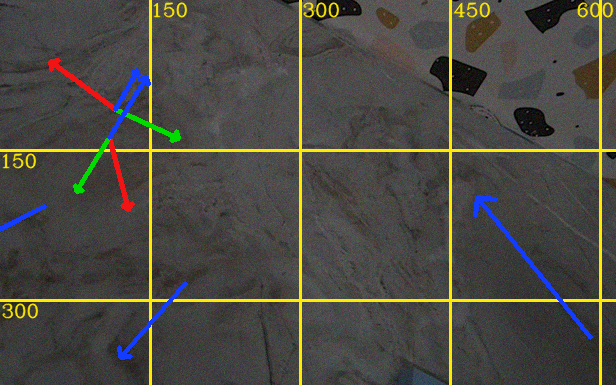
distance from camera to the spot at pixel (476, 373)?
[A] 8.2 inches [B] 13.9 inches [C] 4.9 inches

B

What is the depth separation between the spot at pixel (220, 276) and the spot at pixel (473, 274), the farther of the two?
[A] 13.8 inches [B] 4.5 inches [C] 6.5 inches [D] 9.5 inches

B

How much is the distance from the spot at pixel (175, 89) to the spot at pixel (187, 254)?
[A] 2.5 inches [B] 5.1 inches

B

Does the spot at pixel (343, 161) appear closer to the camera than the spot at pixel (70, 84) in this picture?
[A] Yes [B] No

B

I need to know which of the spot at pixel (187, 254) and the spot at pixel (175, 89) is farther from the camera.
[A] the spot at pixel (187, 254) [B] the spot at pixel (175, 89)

B

